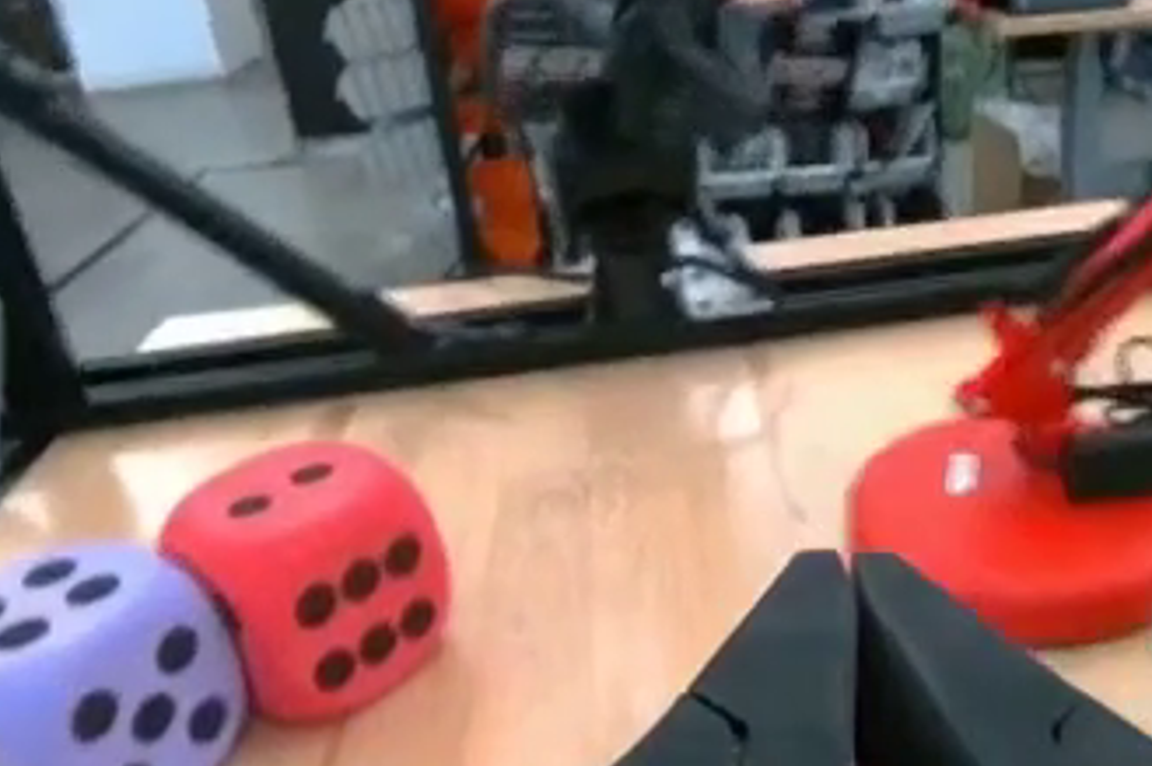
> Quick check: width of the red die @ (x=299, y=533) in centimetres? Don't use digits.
Eight centimetres
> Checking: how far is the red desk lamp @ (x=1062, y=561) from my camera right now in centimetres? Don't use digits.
Forty-three centimetres
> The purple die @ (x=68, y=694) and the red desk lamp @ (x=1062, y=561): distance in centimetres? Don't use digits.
Thirty-four centimetres
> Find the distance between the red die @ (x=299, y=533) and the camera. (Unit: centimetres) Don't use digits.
Forty centimetres
